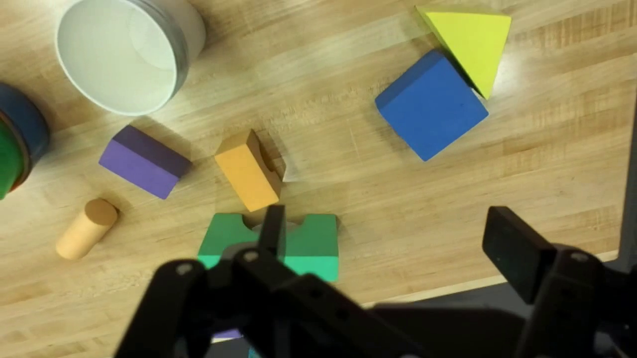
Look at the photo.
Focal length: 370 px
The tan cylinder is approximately four centimetres in width.
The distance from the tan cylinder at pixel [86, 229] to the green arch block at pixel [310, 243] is twenty-six centimetres.
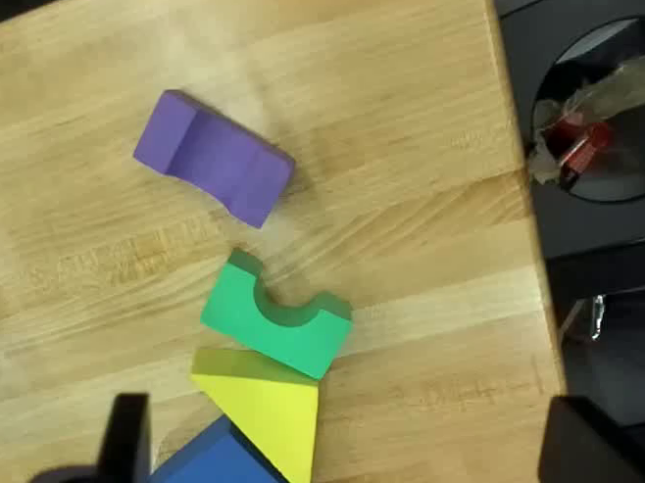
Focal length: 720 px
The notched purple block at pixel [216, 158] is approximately four centimetres in width.
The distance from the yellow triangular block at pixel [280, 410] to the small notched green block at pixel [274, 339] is four centimetres.
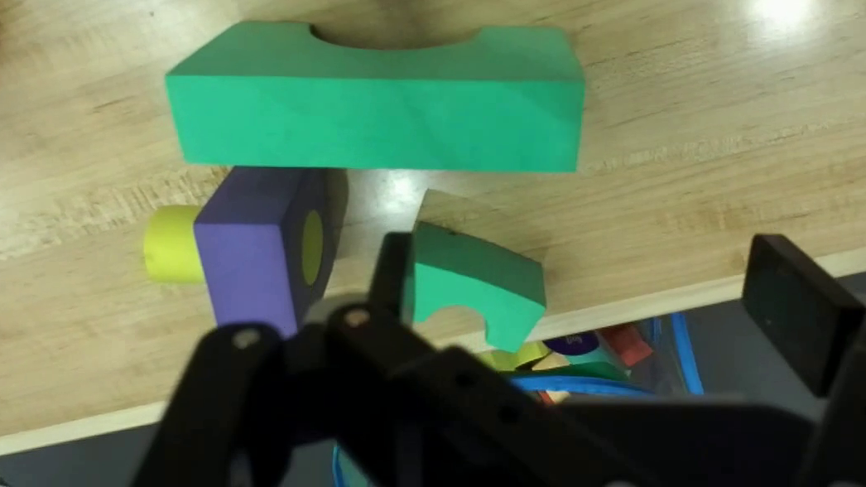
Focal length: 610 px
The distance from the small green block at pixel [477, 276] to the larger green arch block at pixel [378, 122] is thirteen centimetres.
